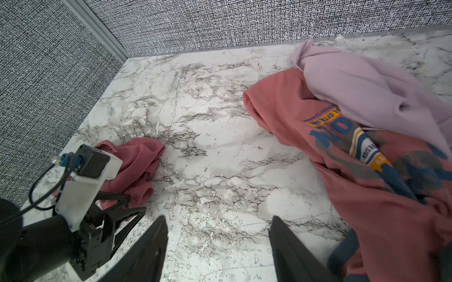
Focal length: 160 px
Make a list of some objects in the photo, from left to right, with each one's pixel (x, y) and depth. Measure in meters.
1. red cloth: [139, 157], 0.329 m
2. red cloth: [398, 236], 0.129 m

